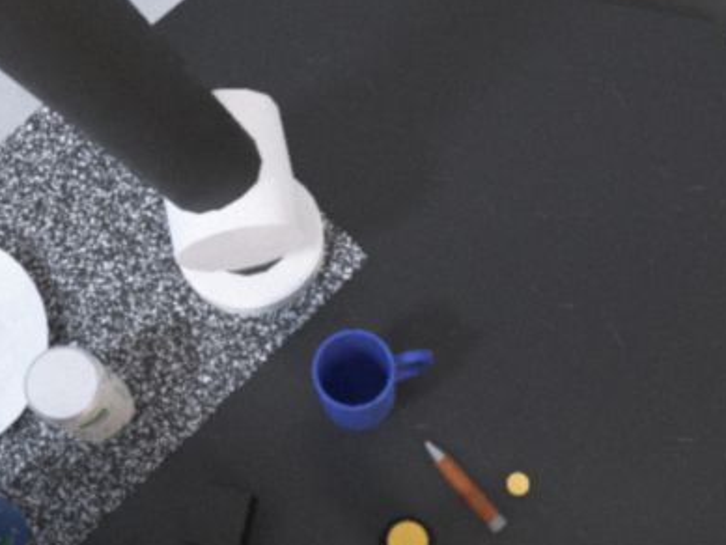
estimated 3D distance, the can at (77, 394) to the mug at (361, 377) ... 26 cm
the can at (77, 394) camera distance ... 96 cm
the mug at (361, 377) depth from viewpoint ... 107 cm
viewer distance to pixel (678, 4) ... 53 cm
closer one (pixel (570, 68), pixel (58, 413)) ... Pixel (58, 413)
camera-to-pixel (193, 445) distance ... 107 cm
pixel (340, 353) / pixel (570, 68) distance ... 37 cm
